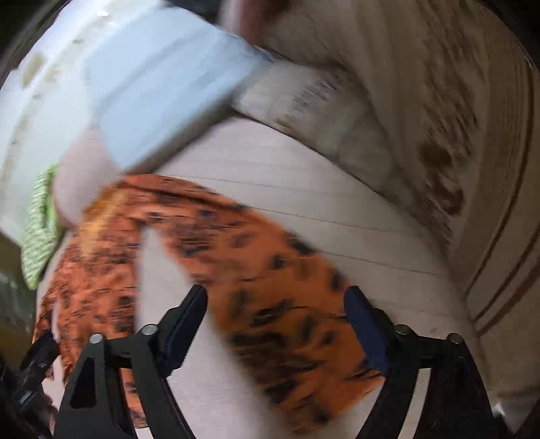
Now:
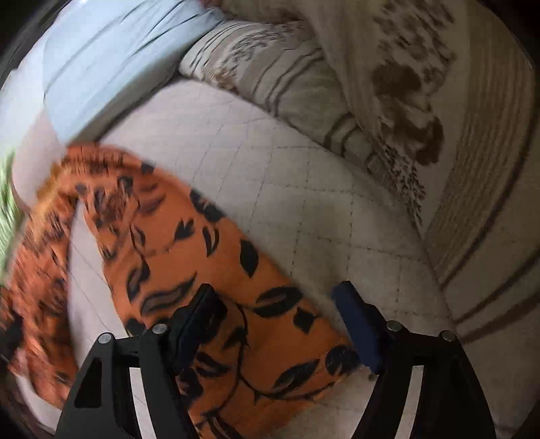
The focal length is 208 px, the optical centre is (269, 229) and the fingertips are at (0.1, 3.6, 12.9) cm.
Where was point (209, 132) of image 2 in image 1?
[281, 177]
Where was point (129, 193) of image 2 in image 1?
[212, 225]
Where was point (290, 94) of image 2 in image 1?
[349, 147]
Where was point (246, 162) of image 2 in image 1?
[319, 206]
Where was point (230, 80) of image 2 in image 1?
[293, 127]
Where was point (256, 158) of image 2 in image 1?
[326, 203]
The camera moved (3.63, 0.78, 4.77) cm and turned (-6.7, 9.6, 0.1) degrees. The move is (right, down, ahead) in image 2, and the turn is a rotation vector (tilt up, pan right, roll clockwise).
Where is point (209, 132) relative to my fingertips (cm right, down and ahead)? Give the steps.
Match in image 1: (281, 177)
Lens distortion: too large to triangulate
Depth: about 19.7 cm
Right of the camera: about -6.4 cm
Down from the camera: about -10.3 cm
Offset = (right, down, depth) - fingertips = (-6.4, -10.3, 19.7) - (0.1, 3.6, 12.9) = (-6.5, -13.9, 6.8) cm
Between the fingers? no
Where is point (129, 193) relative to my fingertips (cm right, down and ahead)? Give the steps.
Match in image 1: (212, 225)
Lens distortion: too large to triangulate
Depth: about 18.0 cm
Right of the camera: about -14.8 cm
Down from the camera: about -3.8 cm
Offset = (right, down, depth) - fingertips = (-14.8, -3.8, 18.0) - (0.1, 3.6, 12.9) = (-14.9, -7.4, 5.1) cm
Between the fingers? no
